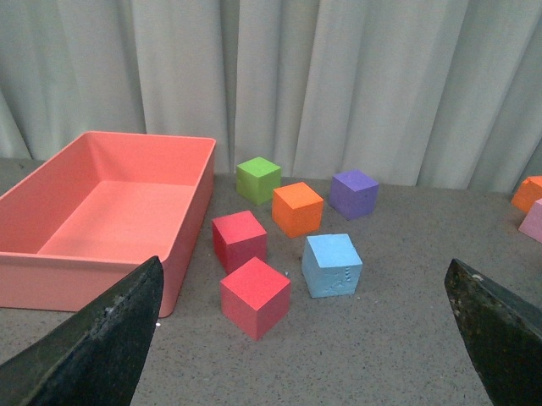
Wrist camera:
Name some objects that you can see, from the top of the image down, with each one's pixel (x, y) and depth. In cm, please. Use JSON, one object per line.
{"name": "green cube", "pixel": [257, 178], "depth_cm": 59.9}
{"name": "orange cube", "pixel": [530, 190], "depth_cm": 65.0}
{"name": "purple cube", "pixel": [353, 194], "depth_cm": 57.7}
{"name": "pink plastic bin", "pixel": [107, 204], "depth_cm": 60.1}
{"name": "orange cube", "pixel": [296, 208], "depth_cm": 52.1}
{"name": "pink cube", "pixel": [531, 226], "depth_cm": 59.4}
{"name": "pink cube", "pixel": [238, 238], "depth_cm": 45.3}
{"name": "light blue cube", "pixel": [331, 265], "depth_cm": 42.1}
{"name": "pink cube", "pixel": [256, 296], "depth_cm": 37.3}

